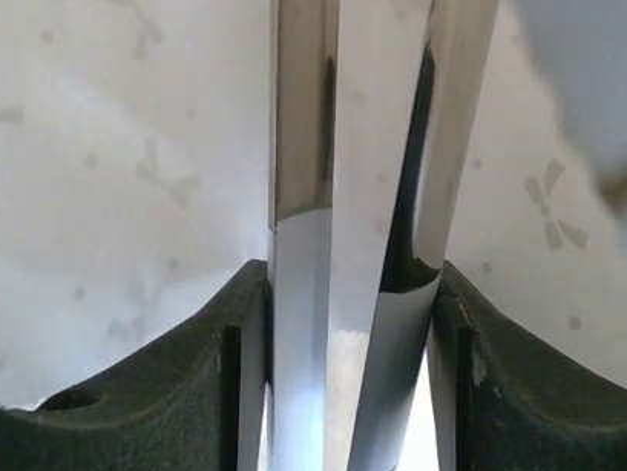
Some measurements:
In this picture, how far from the camera is point (296, 457) (meters)? -> 0.146 meters
Camera-to-point (65, 92) range (meters)? -> 0.167 meters
From the camera's point of view, how much farther is point (213, 191) than point (428, 332) (meters)? -> 0.035 meters
Which object has the greater depth, point (310, 411) or point (483, 370)? -> point (310, 411)
How far is point (296, 457) located from point (428, 332) (meters)? -> 0.040 meters
Now find how far point (316, 418) is from point (213, 191). In meters, please. -> 0.063 meters
